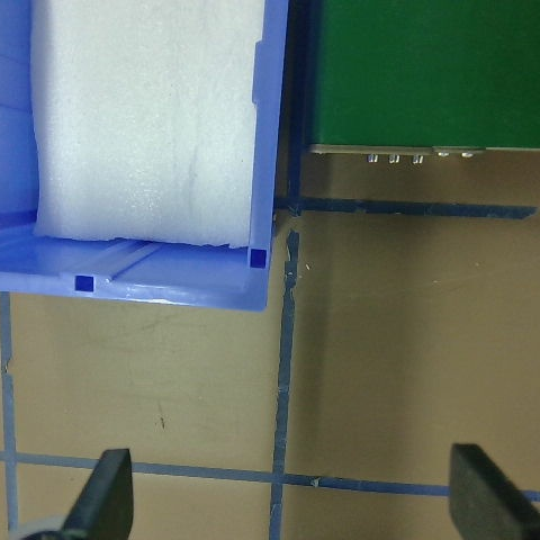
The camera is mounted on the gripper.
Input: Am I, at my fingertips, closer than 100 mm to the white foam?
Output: Nope.
